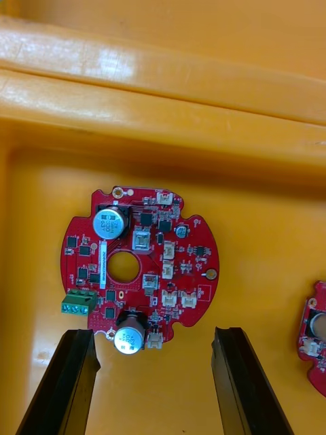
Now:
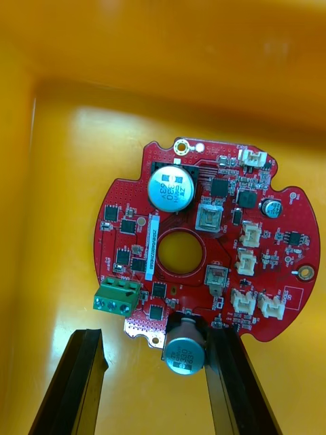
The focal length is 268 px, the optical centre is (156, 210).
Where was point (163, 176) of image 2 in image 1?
[102, 215]
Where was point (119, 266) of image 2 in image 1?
[80, 280]
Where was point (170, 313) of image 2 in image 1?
[120, 312]
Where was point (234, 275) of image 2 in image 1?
[162, 280]
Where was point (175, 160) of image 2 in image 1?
[114, 201]
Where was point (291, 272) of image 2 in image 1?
[201, 274]
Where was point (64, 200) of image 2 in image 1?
[37, 234]
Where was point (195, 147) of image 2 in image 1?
[127, 192]
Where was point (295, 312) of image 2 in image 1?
[207, 303]
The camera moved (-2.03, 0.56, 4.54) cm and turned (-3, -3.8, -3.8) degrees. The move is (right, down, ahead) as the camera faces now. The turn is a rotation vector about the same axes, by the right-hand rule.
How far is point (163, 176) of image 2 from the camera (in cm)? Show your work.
Same point in image 1: (102, 215)
Lens distortion: small
Corrected for the turn = (102, 215) rotated by (3, 3.8, 3.8) degrees = (120, 198)
Disparity in x = 120 − 163 = -43 px
Pixels from centre = 120 − 156 = -36 px
Depth = (focal length × move right − pixels from centre × move ahead) ÷ disparity = (268 × (-2.03) − (-36) × 4.54) ÷ (-43) = (-544.04 − (-163.44)) ÷ (-43) = -380.6 ÷ (-43) = 8.9 cm
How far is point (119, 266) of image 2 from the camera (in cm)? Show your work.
Same point in image 1: (80, 280)
Lens distortion: small
Corrected for the turn = (80, 280) rotated by (3, 3.8, 3.8) degrees = (96, 260)
Disparity in x = 96 − 119 = -23 px
Pixels from centre = 96 − 156 = -60 px
Depth = (focal length × move right − pixels from centre × move ahead) ÷ disparity = (268 × (-2.03) − (-60) × 4.54) ÷ (-23) = (-544.04 − (-272.4)) ÷ (-23) = -271.64 ÷ (-23) = 11.8 cm
